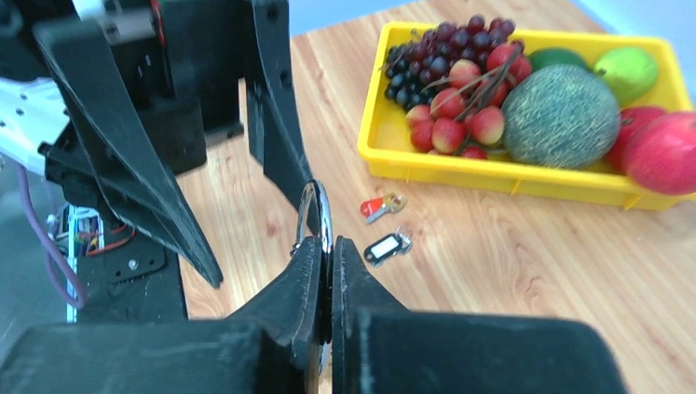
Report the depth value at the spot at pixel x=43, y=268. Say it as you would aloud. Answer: forty-six centimetres
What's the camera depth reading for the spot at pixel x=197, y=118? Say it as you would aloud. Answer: twenty-one centimetres
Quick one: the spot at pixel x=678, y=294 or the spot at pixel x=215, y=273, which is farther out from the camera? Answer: the spot at pixel x=678, y=294
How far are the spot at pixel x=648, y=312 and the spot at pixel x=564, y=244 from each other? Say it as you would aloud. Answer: ten centimetres
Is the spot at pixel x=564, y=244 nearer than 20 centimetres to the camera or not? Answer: no
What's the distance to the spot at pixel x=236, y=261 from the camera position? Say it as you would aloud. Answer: forty-six centimetres
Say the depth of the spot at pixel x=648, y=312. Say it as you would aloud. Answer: forty-two centimetres
